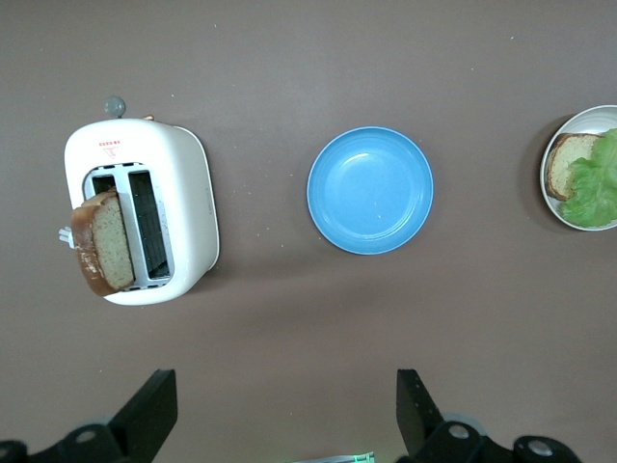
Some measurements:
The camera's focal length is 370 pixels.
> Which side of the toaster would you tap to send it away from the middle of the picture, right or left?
right
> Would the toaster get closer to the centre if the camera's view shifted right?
no
